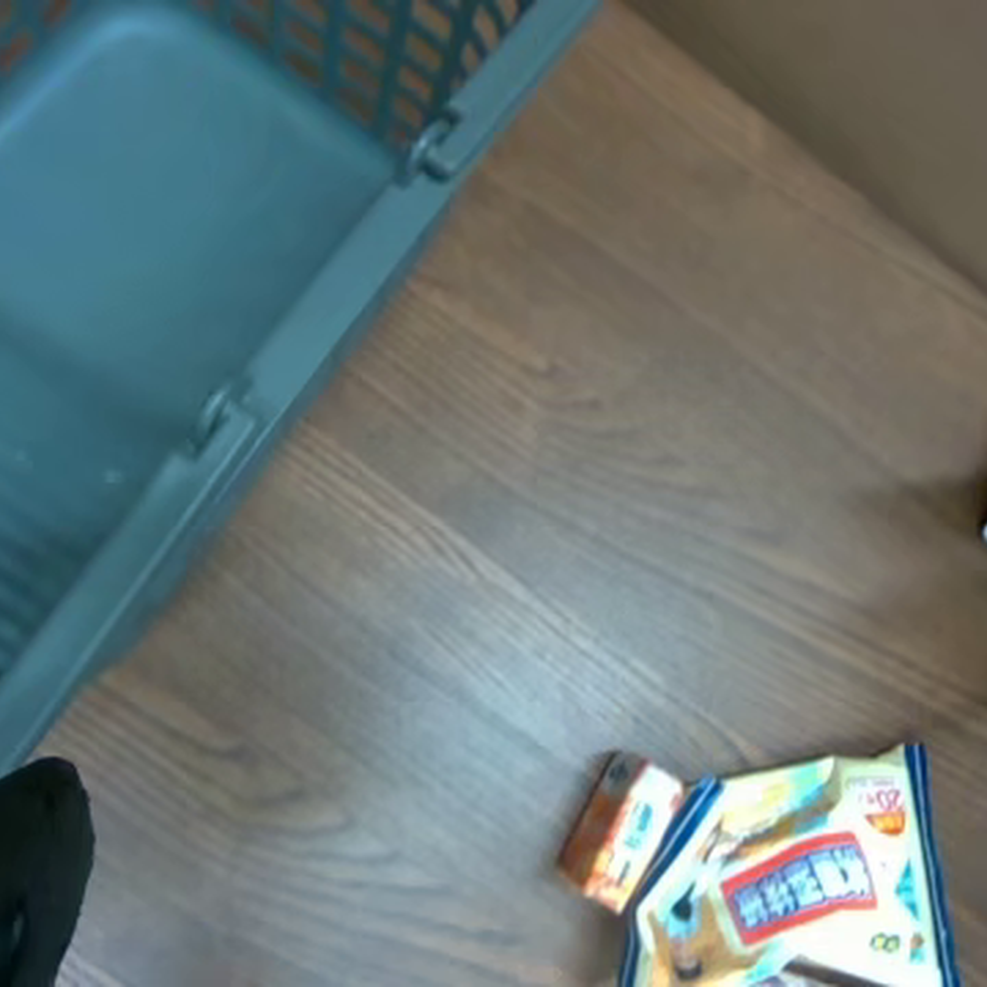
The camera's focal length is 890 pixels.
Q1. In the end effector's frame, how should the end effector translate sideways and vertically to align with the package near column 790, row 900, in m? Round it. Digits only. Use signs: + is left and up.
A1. -0.13, -0.34

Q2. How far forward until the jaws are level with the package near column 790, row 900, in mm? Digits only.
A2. 264

